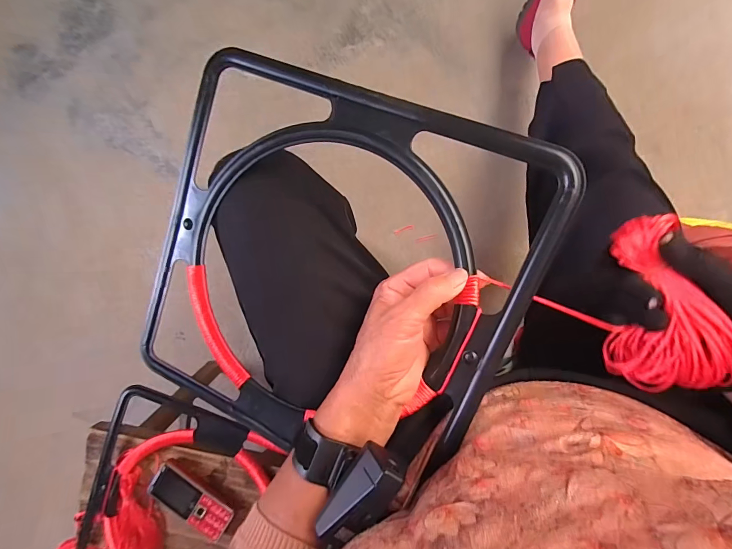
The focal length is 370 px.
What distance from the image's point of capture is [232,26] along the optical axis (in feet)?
2.862

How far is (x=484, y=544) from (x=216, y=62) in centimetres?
39.3

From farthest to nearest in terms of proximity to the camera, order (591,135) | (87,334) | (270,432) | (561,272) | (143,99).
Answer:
(87,334)
(143,99)
(591,135)
(561,272)
(270,432)

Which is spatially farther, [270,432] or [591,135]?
[591,135]

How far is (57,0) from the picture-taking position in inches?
35.37

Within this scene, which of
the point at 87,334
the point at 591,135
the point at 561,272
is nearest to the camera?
the point at 561,272

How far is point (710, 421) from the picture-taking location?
30.2cm

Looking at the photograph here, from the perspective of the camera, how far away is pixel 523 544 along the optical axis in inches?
7.20

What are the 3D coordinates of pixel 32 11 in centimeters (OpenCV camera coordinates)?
(-80.4, -63.4, 88.3)

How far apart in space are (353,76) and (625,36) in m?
0.559

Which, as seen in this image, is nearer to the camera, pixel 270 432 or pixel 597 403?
pixel 597 403

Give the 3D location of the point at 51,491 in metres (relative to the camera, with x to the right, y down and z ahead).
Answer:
(-1.246, 0.862, 1.452)

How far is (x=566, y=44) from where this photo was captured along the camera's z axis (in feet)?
2.002

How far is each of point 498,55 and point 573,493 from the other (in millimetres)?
849

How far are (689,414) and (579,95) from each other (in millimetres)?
479

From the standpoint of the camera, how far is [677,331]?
275 mm

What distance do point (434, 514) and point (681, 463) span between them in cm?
16.3

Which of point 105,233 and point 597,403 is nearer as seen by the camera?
point 597,403

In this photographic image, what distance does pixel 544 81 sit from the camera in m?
0.635

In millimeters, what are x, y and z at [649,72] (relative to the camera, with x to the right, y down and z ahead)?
(580, -413, 750)

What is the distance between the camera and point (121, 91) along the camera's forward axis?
0.913 meters

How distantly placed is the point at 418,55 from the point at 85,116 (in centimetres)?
82.9

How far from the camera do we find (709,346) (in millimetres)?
265
